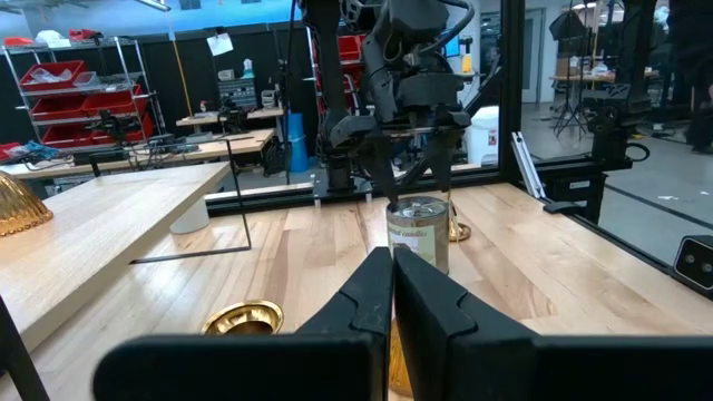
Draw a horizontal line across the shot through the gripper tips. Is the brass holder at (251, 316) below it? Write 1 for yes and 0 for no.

1.

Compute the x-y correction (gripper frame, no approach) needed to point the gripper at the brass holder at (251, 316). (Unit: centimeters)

Left: 11.8cm / down: 17.1cm.

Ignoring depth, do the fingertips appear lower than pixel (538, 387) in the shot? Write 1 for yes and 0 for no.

0.

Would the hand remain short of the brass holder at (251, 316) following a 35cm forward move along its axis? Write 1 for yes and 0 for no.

0

